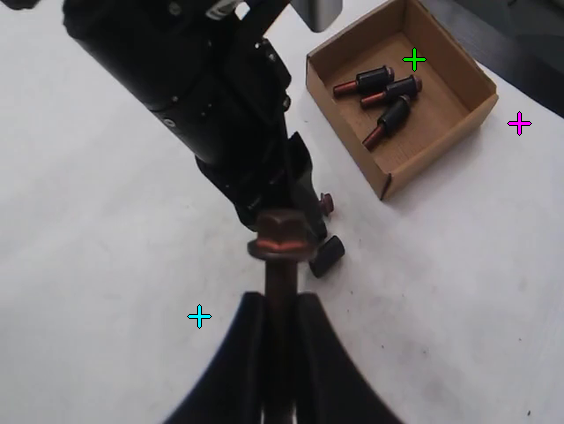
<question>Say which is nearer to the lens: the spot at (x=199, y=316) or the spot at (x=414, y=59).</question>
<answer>The spot at (x=199, y=316).</answer>
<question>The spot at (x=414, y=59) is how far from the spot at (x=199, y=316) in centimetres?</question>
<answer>31.3 centimetres.</answer>
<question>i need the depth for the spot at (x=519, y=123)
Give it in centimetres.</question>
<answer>40.8 centimetres.</answer>
